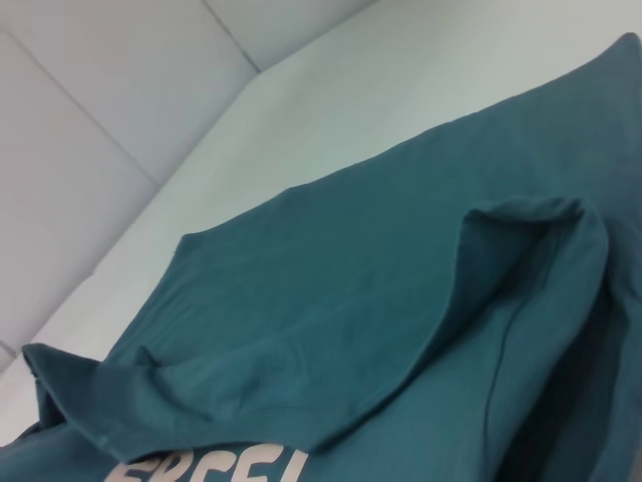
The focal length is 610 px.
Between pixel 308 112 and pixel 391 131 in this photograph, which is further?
pixel 308 112

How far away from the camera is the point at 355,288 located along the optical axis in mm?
428

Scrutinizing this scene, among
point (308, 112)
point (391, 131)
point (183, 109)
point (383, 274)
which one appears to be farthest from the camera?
point (183, 109)

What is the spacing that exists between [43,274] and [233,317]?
1.877ft

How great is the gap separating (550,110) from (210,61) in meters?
0.959

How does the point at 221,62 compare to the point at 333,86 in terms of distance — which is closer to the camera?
the point at 333,86

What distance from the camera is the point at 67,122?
1.017 meters

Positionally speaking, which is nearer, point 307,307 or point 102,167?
point 307,307

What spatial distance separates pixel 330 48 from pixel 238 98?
0.284 m

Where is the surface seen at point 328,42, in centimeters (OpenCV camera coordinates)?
(0.3, -36.7, 111.6)

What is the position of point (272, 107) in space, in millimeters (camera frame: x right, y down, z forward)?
(-91, -227, 1022)

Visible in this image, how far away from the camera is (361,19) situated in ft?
3.523

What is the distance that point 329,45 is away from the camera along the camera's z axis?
109.0 centimetres

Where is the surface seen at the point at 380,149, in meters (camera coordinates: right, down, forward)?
(0.053, -0.093, 0.601)

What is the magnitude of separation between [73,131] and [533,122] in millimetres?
821

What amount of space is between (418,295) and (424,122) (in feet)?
0.830

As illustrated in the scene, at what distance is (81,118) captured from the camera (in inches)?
40.79

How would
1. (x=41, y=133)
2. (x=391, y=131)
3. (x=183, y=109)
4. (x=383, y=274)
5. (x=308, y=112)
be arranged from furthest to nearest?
(x=183, y=109)
(x=41, y=133)
(x=308, y=112)
(x=391, y=131)
(x=383, y=274)

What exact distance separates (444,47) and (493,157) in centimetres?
30.4

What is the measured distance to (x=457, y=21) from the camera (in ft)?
2.414

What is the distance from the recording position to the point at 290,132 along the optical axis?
853mm

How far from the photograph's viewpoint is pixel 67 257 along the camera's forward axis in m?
0.986

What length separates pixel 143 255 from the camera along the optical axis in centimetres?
86.2
